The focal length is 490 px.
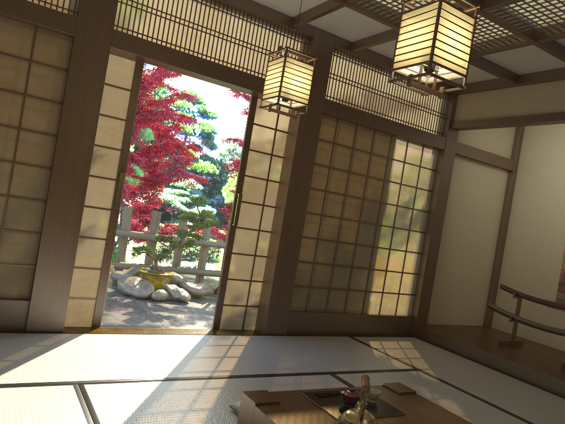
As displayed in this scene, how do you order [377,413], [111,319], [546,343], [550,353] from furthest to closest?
1. [546,343]
2. [550,353]
3. [111,319]
4. [377,413]

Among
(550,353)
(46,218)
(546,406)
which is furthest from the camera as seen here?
(550,353)

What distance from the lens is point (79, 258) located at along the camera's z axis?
3.96 m

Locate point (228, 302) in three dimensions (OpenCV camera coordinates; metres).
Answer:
(-0.52, 0.87, 4.69)

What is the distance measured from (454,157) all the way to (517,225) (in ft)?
4.66

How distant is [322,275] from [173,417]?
2.70m

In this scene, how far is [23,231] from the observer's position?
3.63m

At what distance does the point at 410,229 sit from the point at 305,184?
5.34ft

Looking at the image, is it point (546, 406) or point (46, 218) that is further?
point (546, 406)

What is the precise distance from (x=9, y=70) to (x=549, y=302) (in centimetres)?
535

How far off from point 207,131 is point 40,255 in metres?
7.53

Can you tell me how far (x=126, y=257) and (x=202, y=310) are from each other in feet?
16.8

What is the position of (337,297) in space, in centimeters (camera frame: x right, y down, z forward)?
(59, 91, 523)

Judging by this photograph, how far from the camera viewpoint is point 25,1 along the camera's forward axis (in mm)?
3443

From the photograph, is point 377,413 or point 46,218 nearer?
point 377,413

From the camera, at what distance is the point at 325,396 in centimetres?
235

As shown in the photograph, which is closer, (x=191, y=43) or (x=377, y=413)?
(x=377, y=413)

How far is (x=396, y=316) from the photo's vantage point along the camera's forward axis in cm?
564

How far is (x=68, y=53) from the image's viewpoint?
3.69 meters

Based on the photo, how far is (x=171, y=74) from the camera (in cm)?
612

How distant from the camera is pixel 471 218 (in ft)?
20.4

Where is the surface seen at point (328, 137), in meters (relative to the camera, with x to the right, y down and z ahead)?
(0.46, -0.76, 4.99)

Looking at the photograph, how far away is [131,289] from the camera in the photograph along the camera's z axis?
19.1ft
